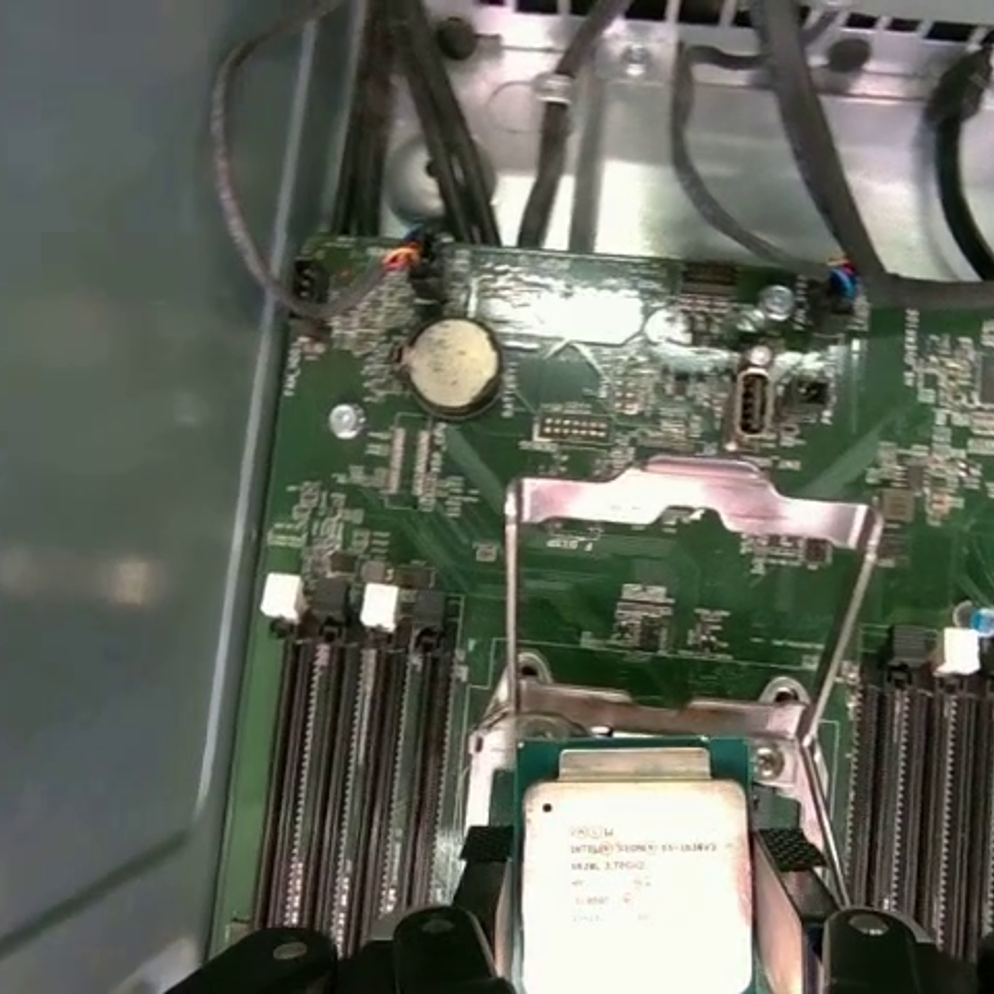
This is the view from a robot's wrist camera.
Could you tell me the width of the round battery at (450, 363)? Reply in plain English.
The round battery at (450, 363): about 2.1 cm.
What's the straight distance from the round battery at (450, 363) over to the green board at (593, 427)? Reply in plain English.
3.4 cm
